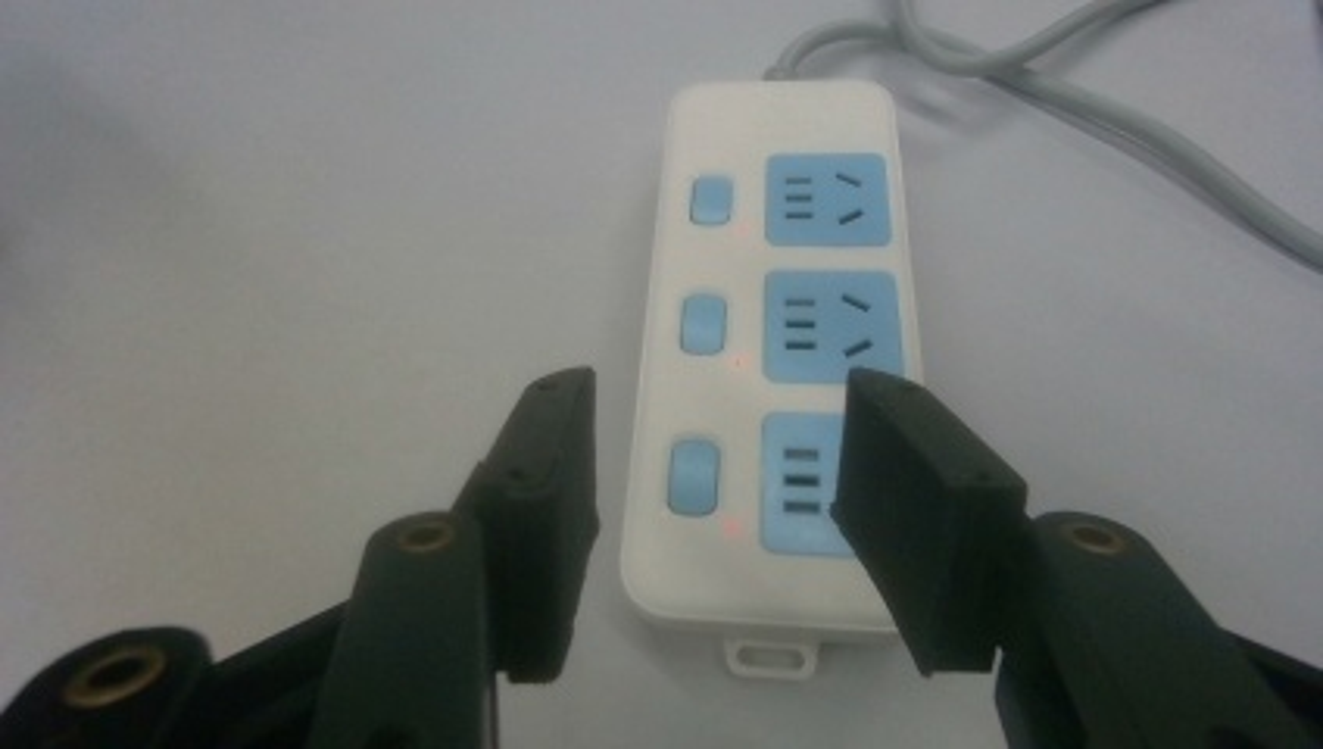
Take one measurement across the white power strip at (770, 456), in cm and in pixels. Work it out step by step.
True span ≈ 17.4 cm
Opposite edges: (749, 675), (808, 82)
Span in the image = √((808 − 749)² + (675 − 82)²) = 596 px
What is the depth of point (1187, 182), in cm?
21.8
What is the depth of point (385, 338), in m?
0.222
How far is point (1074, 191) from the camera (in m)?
0.221
